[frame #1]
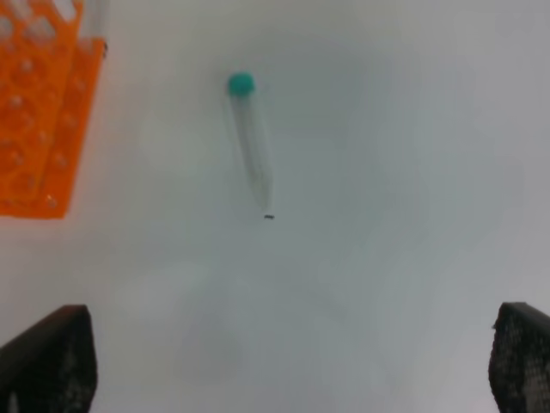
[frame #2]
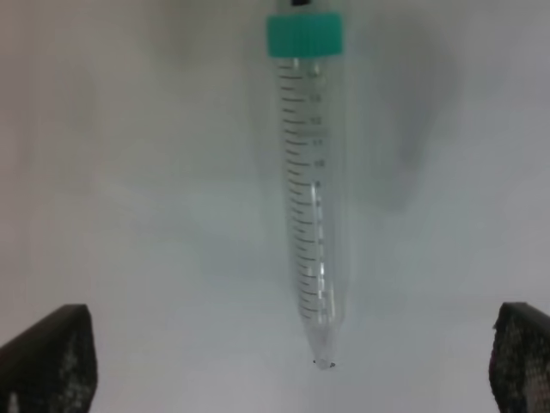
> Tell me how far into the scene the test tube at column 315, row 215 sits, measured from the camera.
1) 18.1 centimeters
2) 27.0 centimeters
1) 18.1 centimeters
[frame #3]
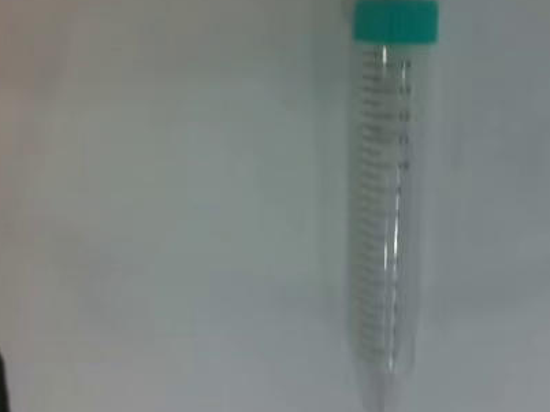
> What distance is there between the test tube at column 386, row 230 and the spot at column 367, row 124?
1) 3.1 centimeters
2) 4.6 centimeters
1) 3.1 centimeters
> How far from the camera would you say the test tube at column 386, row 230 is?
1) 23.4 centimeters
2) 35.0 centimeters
1) 23.4 centimeters
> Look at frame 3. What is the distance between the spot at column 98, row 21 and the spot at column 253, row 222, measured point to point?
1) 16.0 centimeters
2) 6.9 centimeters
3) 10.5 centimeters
2) 6.9 centimeters
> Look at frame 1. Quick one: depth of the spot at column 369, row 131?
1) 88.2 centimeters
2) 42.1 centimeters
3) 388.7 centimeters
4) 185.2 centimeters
2) 42.1 centimeters
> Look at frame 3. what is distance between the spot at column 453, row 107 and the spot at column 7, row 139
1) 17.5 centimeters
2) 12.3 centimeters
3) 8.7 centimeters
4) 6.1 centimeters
2) 12.3 centimeters
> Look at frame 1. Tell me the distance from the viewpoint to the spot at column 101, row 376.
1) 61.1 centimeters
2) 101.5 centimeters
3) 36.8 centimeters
3) 36.8 centimeters
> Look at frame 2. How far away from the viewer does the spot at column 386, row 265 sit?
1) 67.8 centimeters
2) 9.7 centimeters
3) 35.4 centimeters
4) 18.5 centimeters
4) 18.5 centimeters
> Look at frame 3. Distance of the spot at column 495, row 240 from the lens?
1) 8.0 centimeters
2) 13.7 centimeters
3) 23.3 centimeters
3) 23.3 centimeters
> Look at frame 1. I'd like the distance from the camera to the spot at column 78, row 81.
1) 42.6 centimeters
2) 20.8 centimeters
1) 42.6 centimeters
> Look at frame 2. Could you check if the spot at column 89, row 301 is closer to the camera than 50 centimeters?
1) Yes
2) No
1) Yes
